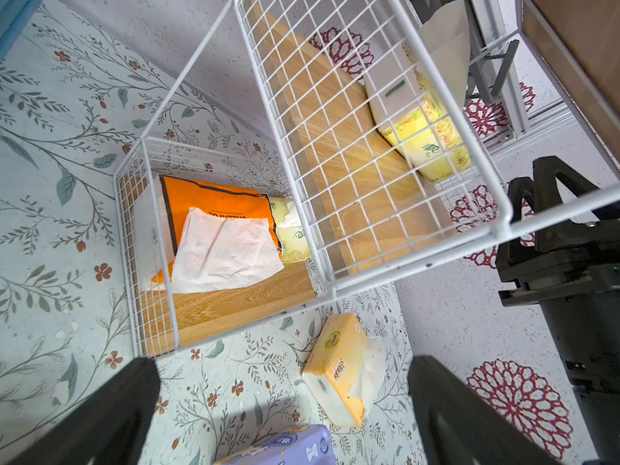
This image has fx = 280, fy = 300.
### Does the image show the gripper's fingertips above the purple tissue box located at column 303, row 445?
Yes.

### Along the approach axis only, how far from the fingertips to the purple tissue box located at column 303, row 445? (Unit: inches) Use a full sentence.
For the fingertips to be even with the purple tissue box located at column 303, row 445, the arm must advance 4.0 in.

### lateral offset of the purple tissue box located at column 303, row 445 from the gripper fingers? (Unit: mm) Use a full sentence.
Measured sideways from the fingers, the position of the purple tissue box located at column 303, row 445 is 14 mm to the right.

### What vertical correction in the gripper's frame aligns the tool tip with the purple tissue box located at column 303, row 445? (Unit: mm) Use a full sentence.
The TCP, moving up or down in the gripper frame to center on the purple tissue box located at column 303, row 445, needs to go 259 mm down.

